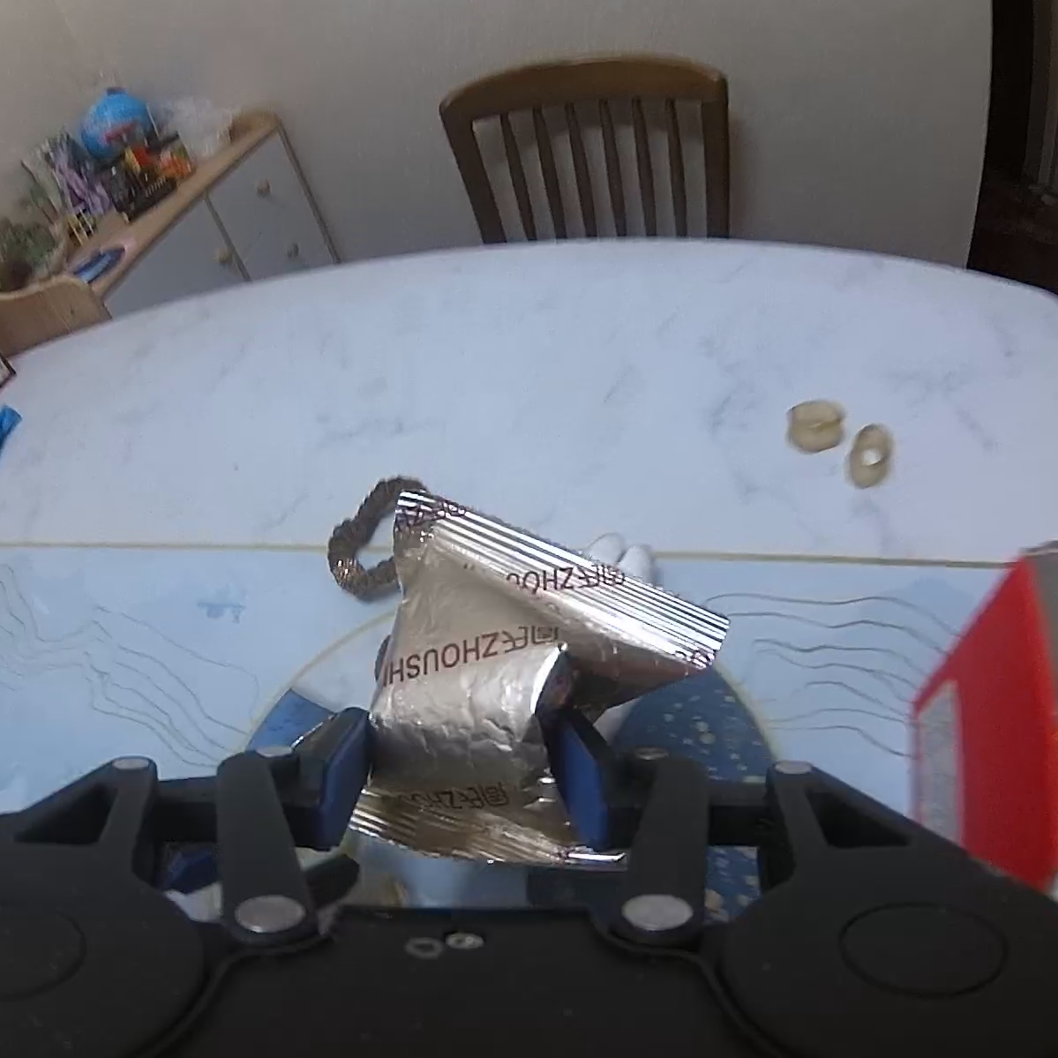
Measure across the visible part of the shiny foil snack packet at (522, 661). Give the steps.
Actual size ≈ 6.3 cm
Edges: (461, 814), (568, 549)
Size in the image = √((568 - 461)² + (814 - 549)²) = 286 px
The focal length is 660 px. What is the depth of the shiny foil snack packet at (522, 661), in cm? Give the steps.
Distance = focal length × actual size / size in the image = 660 × 6.3 / 286 = 14.5 cm
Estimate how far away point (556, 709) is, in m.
0.13
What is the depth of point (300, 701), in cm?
30.3
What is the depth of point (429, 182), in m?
1.06
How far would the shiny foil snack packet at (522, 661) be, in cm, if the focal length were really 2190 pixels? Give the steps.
Distance = focal length × actual size / size in the image = 2190 × 6.3 / 286 = 48.2 cm
